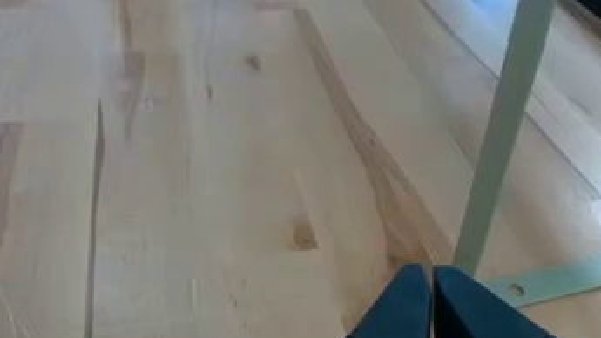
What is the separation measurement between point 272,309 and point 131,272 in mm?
57

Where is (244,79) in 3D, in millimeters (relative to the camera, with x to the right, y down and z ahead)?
(-31, -52, 339)

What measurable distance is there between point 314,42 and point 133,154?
14.9 cm

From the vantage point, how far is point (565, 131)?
0.306 meters

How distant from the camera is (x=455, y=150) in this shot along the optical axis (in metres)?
0.290

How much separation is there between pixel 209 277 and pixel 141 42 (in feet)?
0.638

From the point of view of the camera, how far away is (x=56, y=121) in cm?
30.2

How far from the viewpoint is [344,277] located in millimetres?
224

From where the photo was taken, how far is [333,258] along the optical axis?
0.761ft

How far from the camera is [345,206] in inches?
10.09

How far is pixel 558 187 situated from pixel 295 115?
143mm

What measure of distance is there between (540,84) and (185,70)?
0.217 m

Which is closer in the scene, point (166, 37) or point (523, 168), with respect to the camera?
point (523, 168)

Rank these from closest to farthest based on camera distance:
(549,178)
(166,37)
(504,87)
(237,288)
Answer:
(504,87) < (237,288) < (549,178) < (166,37)

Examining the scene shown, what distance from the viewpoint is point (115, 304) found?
0.707 ft

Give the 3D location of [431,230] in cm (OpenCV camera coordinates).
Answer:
(5.8, 2.7, 24.5)

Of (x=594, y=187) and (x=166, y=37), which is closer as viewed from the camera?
(x=594, y=187)

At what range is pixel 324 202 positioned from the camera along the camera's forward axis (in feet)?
0.847

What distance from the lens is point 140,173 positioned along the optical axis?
0.272 metres

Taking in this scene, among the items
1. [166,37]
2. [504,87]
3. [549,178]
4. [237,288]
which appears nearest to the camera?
[504,87]

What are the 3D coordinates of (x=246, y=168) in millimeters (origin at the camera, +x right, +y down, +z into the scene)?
(-25, 0, 276)

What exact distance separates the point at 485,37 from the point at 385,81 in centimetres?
10.3

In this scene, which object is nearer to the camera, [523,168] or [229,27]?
[523,168]
